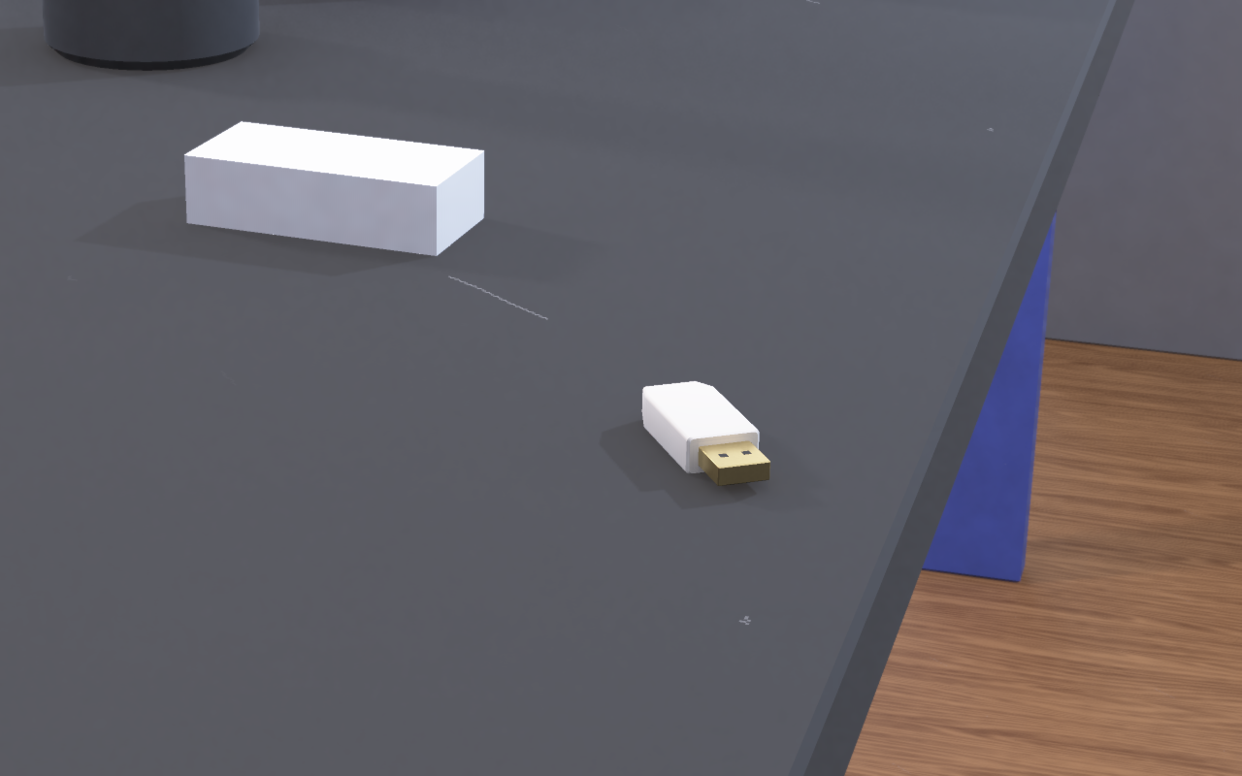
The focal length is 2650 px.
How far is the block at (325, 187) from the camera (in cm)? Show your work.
Actual span: about 8.1 cm
Endpoints: (185, 170), (483, 206)
Span in pixels = sqrt((483 - 185)^2 + (206 - 170)^2) = 300 px
Distance = focal length * actual span / span in pixels = 2650 * 8.1 / 300 = 71.5 cm
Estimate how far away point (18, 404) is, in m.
0.601
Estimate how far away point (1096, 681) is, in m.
2.455
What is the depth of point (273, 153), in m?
0.721
